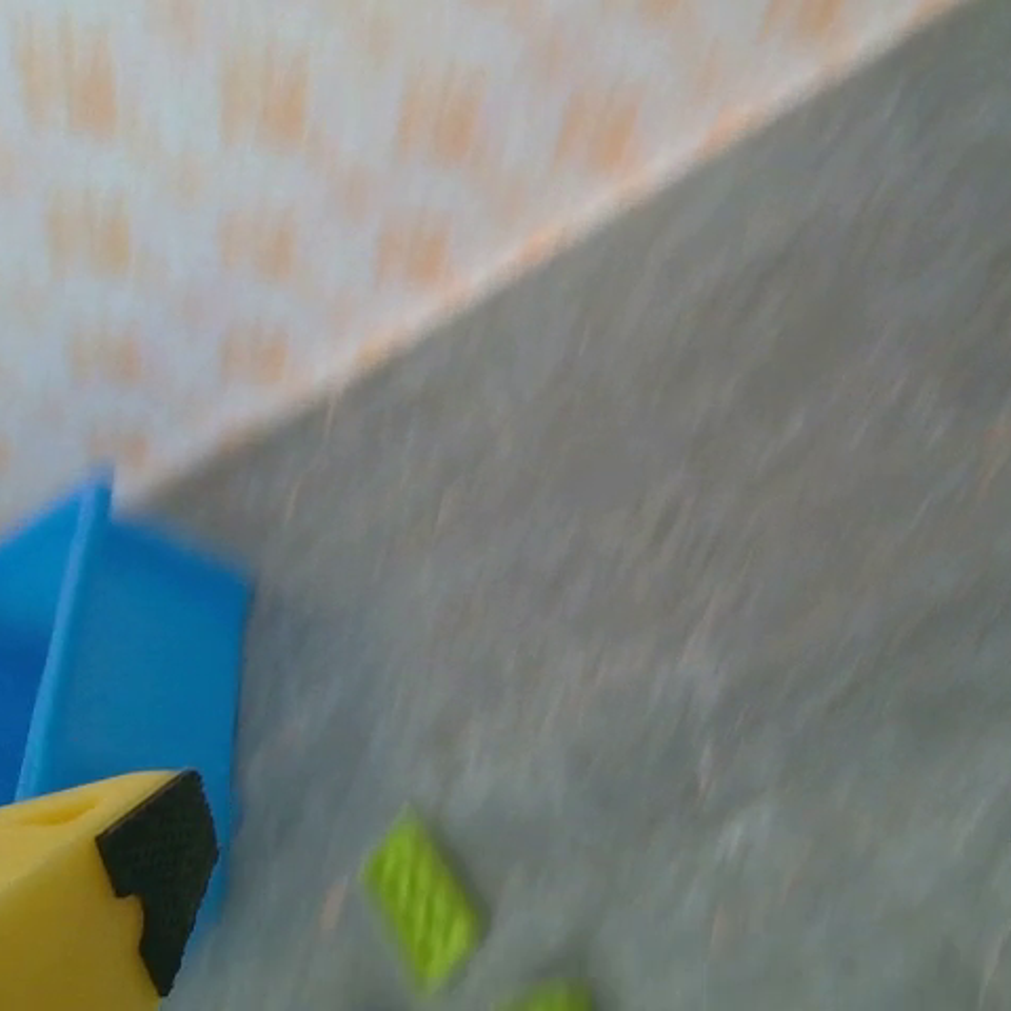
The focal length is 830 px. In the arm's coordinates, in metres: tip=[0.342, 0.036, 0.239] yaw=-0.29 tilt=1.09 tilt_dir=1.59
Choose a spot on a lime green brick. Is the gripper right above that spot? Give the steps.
Lime green brick: at (411, 883)
Spot straight below the gripper: (963, 932)
Offset right in the picture ~ -0.220 m
Offset up in the picture ~ 0.025 m
Picture right, in the arm's axes = (cos(yaw), sin(yaw)) = (cos(-0.29), sin(-0.29)) = (0.958, -0.286)
Picture up, in the arm's axes = (-sin(yaw), cos(yaw)) = (0.286, 0.958)
Move = offset right * picture right + offset up * picture up = -0.220 * (0.958, -0.286) + 0.025 * (0.286, 0.958) = (-0.204, 0.087) m
Target = tip + move = (0.342, 0.036) + (-0.204, 0.087) = (0.138, 0.123) m
Distance to move = sqrt((-0.204)**2 + 0.087**2) = 0.222 m
Lined up (within 0.02 m)? 0.222 >= 0.02, so no
